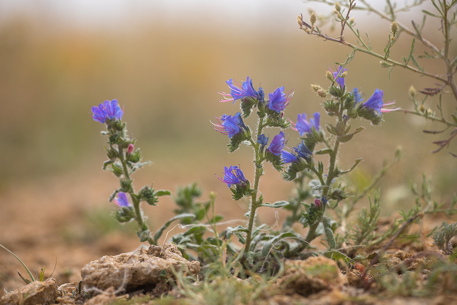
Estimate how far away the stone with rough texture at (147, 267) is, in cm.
124.6
